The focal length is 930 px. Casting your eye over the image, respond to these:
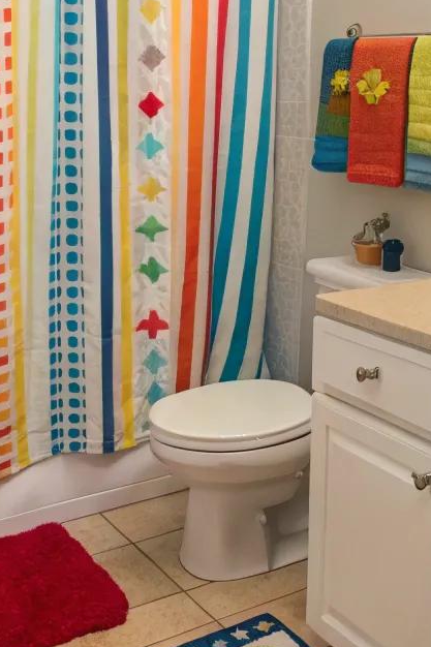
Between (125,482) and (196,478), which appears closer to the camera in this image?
(196,478)

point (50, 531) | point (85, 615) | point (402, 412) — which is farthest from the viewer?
point (50, 531)

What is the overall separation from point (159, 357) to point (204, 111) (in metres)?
0.68

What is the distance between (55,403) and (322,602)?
96 centimetres

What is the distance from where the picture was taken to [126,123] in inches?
93.3

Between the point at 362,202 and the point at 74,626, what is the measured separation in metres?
1.23

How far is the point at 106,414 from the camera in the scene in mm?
2535

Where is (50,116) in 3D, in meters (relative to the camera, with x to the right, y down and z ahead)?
(-0.41, -0.51, 2.27)

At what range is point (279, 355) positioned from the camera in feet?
9.06

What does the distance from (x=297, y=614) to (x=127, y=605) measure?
0.38 m

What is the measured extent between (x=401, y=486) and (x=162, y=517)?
3.72 feet

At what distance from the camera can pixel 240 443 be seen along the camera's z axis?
2.06m

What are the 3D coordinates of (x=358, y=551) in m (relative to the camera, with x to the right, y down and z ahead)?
(0.26, 0.41, 1.70)

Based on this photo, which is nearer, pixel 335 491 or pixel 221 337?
pixel 335 491

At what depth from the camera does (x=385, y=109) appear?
2093 mm

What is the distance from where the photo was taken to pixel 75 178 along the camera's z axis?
92.2 inches

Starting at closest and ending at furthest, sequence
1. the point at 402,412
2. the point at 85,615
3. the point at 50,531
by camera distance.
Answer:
the point at 402,412
the point at 85,615
the point at 50,531

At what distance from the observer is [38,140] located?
2.27 meters

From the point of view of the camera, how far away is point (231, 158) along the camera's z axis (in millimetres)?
2577

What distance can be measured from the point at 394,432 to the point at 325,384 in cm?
19

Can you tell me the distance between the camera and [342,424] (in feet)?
5.57

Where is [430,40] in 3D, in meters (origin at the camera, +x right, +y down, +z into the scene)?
(0.47, -0.62, 1.99)

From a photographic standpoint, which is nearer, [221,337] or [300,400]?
[300,400]
